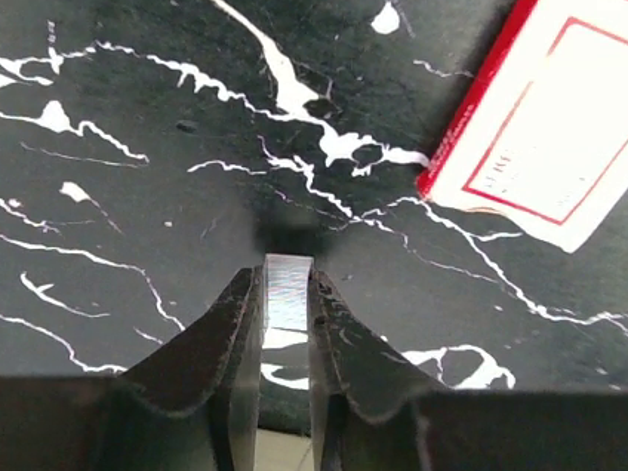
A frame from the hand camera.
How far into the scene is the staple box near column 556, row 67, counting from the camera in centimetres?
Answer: 11.4 cm
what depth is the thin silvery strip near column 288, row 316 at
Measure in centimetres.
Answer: 16.6 cm
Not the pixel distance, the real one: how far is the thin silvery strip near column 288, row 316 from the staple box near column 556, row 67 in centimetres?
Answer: 9.4 cm
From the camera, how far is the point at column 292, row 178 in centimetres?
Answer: 14.4 cm
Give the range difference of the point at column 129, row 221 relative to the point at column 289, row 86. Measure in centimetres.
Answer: 2.3 cm
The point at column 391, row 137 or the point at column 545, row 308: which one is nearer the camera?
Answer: the point at column 391, row 137
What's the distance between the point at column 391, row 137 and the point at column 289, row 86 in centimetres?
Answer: 2.7 cm
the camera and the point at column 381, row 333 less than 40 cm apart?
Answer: yes
